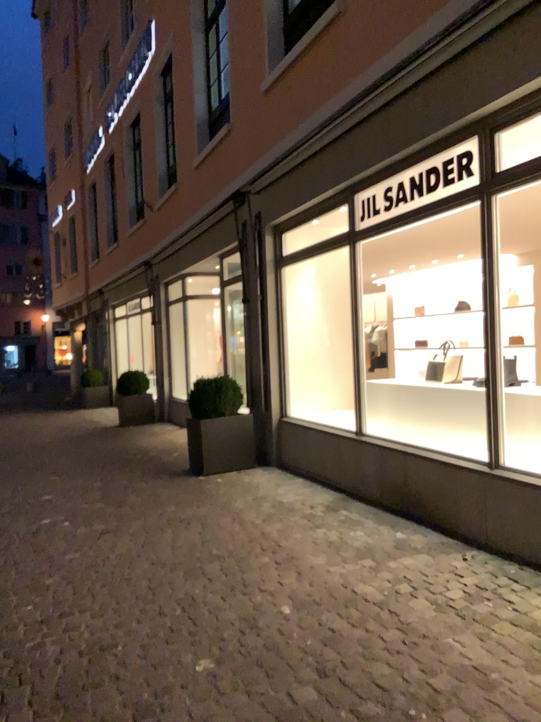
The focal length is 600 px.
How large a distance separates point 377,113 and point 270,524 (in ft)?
10.1

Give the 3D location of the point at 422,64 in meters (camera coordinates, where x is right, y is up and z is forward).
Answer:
(0.94, 1.77, 3.69)

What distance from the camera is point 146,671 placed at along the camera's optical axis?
8.07ft

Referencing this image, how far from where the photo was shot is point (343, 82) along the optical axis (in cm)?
475

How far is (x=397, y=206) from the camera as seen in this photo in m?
4.52

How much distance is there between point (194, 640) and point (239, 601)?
414mm

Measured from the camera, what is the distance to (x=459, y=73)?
11.6ft

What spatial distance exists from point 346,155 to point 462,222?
45.9 inches

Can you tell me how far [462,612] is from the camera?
2760 mm

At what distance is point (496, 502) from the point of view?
355cm

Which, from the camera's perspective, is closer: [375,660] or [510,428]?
[375,660]

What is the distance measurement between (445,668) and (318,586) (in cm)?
94

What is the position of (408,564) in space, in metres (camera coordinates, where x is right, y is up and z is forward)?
(0.79, -1.19, 3.39)

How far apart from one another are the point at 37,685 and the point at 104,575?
1141 mm

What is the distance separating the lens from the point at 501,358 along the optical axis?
362 cm

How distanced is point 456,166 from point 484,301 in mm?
913

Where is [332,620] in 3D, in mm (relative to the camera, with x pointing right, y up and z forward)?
(292, -1235, 2771)

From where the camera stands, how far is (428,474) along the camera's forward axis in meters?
4.17

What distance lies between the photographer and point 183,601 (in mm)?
3105
